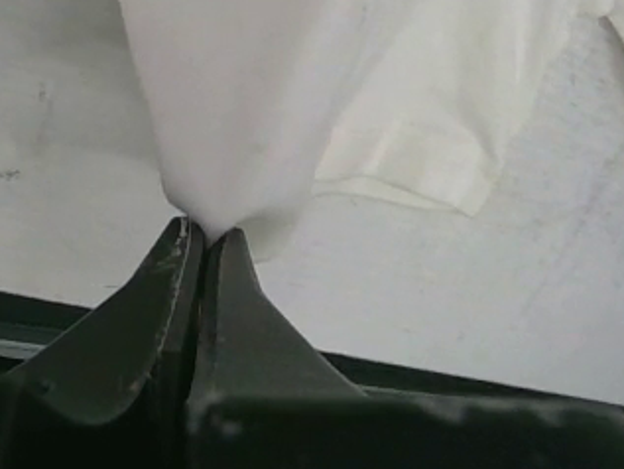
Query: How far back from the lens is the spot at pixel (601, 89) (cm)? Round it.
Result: 28 cm
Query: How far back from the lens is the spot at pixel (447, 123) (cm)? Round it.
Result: 26 cm
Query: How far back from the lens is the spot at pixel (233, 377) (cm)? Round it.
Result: 8 cm
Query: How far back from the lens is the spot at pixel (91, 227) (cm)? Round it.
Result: 23 cm
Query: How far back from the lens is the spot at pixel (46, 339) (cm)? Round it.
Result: 25 cm
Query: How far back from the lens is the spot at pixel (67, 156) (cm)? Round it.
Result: 22 cm
